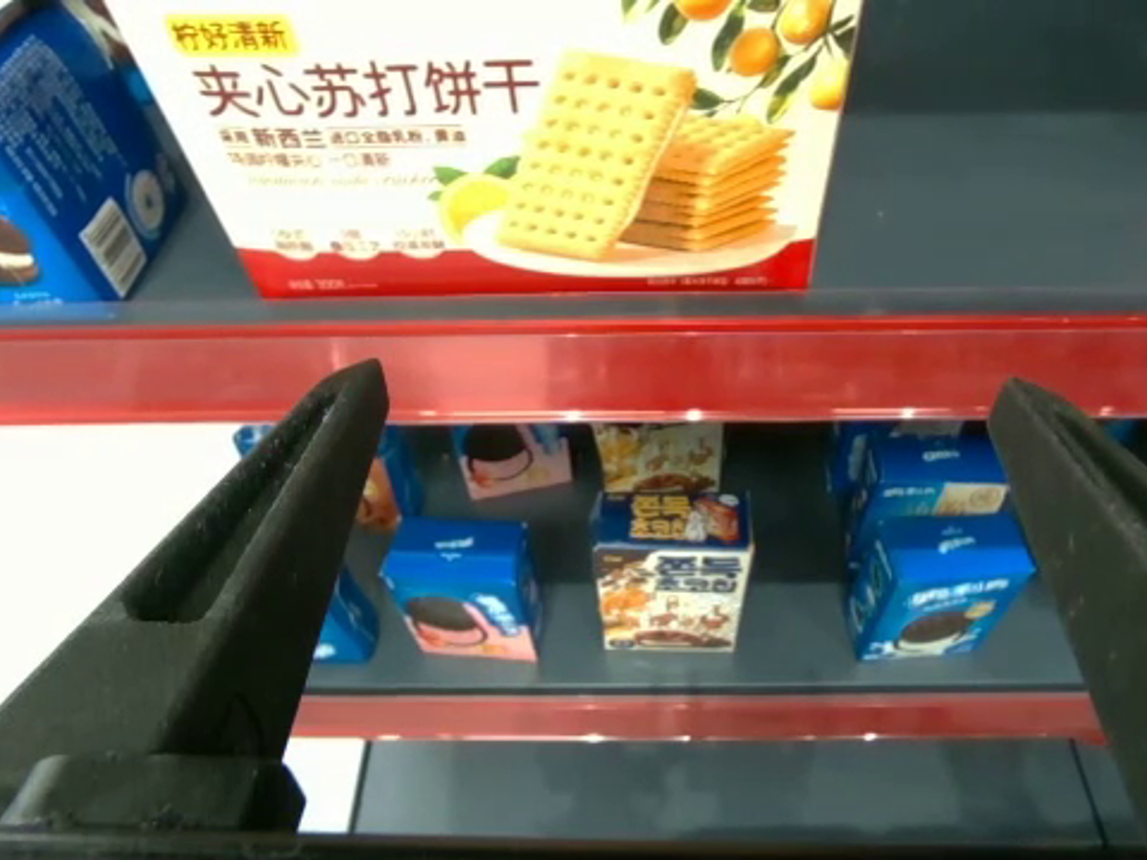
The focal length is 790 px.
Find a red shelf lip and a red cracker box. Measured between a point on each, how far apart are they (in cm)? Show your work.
Red shelf lip: pixel (835, 715), depth ≈ 61.9 cm
Red cracker box: pixel (443, 144), depth ≈ 24.2 cm
Offset across the image ≈ 38.3 cm
Depth offset = 61.9 - 24.2 = 37.7 cm
Distance = sqrt(offset across the image^2 + depth offset^2) = sqrt(38.3^2 + 37.7^2) = 53.7 cm
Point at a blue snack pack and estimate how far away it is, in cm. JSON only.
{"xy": [947, 564], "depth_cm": 53.6}
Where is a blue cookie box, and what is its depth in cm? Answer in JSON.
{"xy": [8, 123], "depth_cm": 24.4}
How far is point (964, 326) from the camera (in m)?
0.29
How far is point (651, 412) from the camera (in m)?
0.31
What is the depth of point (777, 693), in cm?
61.6
